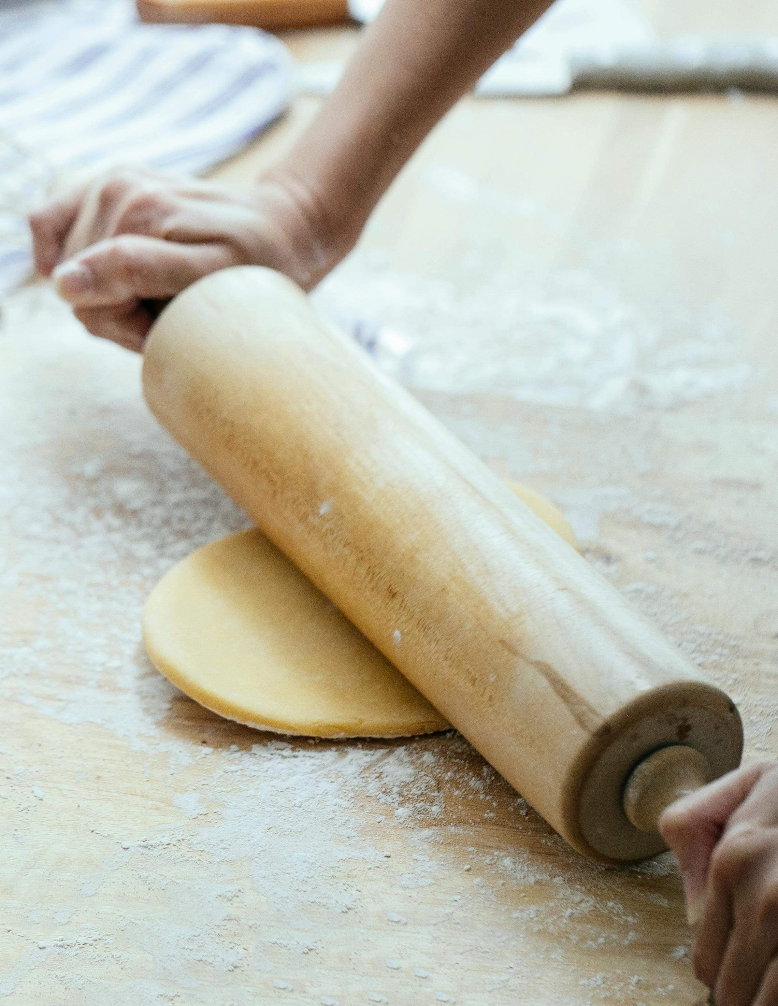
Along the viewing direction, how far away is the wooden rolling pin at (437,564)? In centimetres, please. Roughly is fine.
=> 51 cm.
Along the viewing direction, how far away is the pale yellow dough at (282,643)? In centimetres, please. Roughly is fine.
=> 55 cm.
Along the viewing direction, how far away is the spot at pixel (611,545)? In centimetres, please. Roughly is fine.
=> 61 cm.
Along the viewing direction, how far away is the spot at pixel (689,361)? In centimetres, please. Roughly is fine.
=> 73 cm.
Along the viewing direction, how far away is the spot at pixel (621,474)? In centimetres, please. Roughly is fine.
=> 65 cm.
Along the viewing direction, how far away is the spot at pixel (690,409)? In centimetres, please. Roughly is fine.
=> 70 cm.
